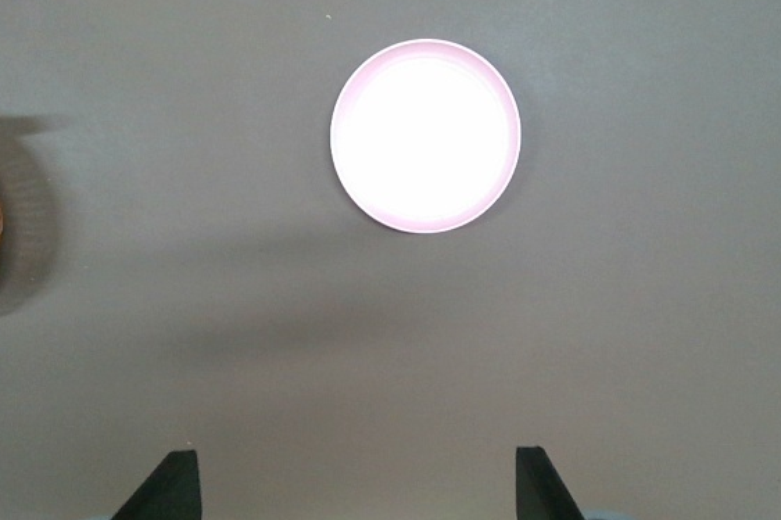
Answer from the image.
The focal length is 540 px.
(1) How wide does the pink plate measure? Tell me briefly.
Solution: Close to 19.4cm.
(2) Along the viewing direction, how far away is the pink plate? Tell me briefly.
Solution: Approximately 56.0cm.
